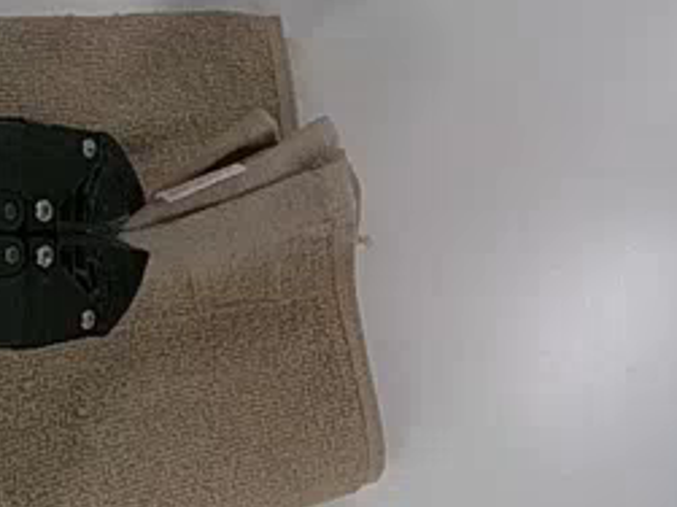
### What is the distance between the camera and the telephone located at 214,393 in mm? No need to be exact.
No telephone visible

### depth of the point at 279,33
Report lengths in mm. No need to be exact.
~275 mm

